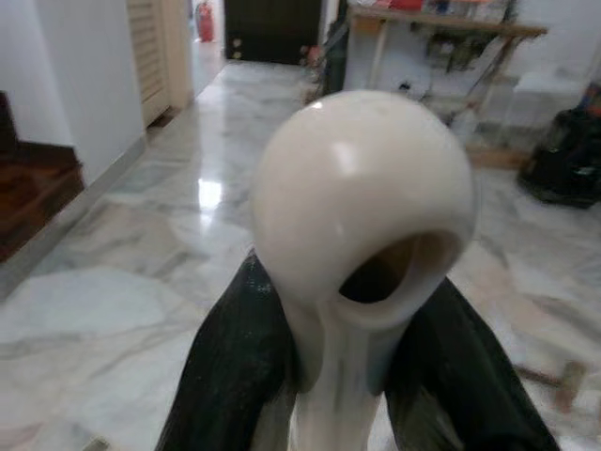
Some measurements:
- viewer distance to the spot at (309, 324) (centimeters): 6.1
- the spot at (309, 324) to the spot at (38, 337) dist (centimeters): 115.3
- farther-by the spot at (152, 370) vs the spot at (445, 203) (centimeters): 84.7
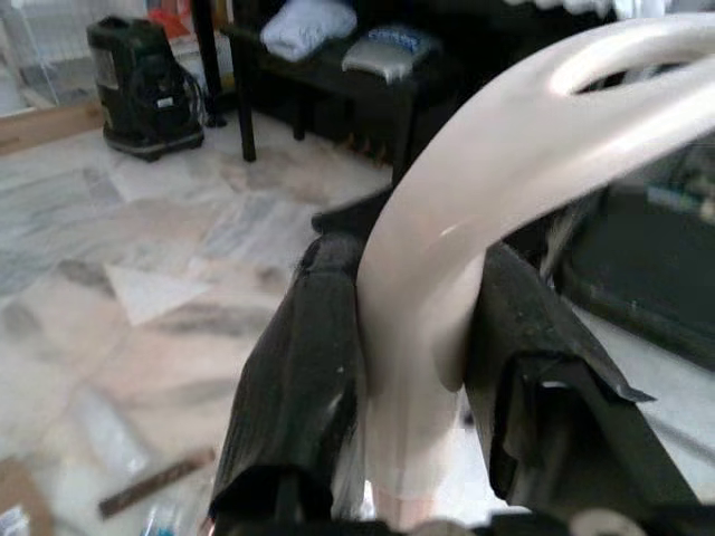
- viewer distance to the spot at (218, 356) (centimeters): 95.6
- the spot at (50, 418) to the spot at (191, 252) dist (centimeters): 49.7
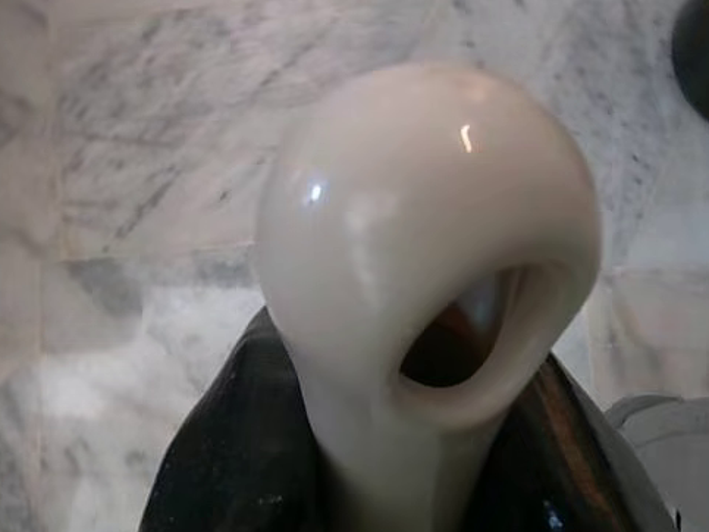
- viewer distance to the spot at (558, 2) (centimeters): 73.0
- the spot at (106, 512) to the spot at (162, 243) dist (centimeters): 32.1
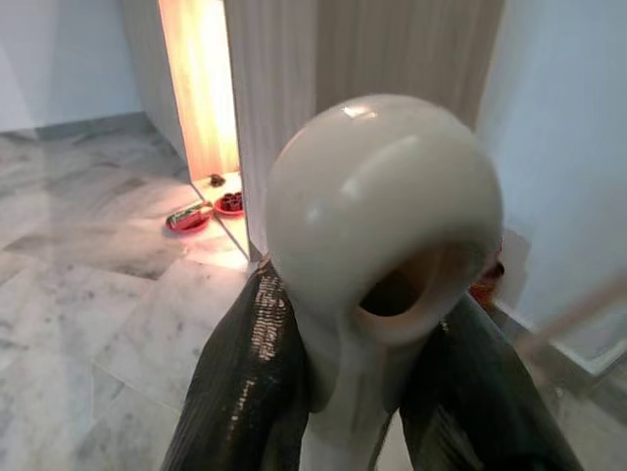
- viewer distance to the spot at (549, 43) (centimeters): 79.5
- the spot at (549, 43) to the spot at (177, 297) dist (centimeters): 111.3
